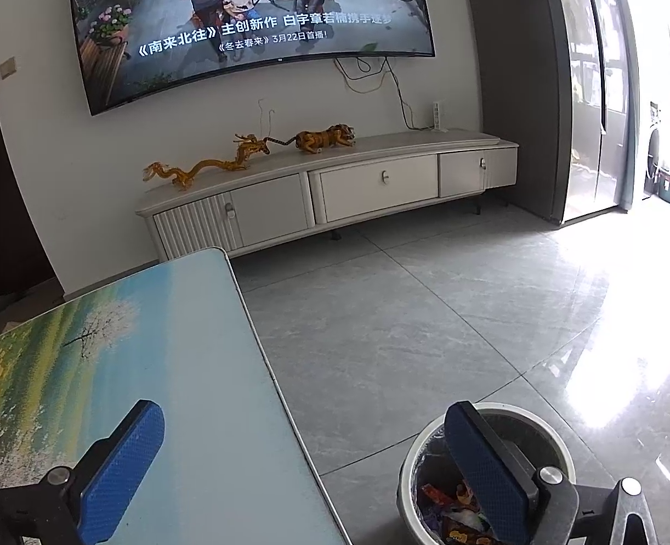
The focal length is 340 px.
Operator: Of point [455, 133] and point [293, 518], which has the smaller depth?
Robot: Point [293, 518] sits closer.
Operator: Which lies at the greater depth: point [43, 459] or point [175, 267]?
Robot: I'd go with point [175, 267].
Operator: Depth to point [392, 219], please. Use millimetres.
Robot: Close to 1680 millimeters.
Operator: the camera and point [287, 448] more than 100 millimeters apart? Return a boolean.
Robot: True
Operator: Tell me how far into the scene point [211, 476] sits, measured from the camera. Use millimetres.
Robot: Its depth is about 191 millimeters.
